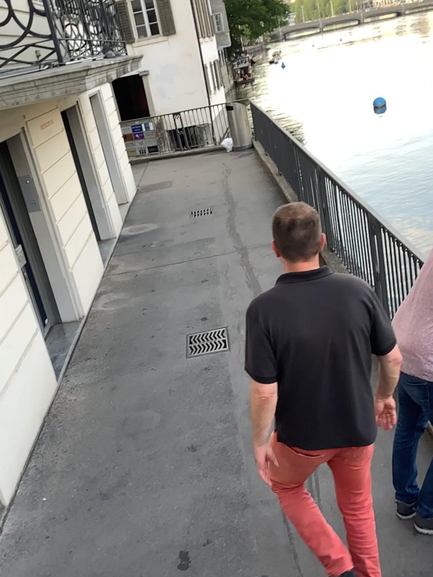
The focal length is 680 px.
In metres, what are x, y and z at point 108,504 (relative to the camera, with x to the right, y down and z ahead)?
(-0.69, 1.38, 4.27)

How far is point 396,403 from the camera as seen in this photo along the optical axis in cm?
343

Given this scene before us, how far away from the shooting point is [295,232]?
2343 mm

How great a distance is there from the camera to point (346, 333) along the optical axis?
2.40 meters

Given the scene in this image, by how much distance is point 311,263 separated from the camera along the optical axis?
241 centimetres

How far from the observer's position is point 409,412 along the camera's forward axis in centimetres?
341

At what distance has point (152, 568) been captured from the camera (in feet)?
12.0

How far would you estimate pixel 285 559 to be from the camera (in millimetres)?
3536

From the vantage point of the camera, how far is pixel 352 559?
111 inches

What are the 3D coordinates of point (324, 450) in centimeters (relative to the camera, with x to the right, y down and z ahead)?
(41, 62, 256)

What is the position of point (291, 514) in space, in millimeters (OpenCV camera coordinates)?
(310, 925, 2737)

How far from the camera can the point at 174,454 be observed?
469 cm
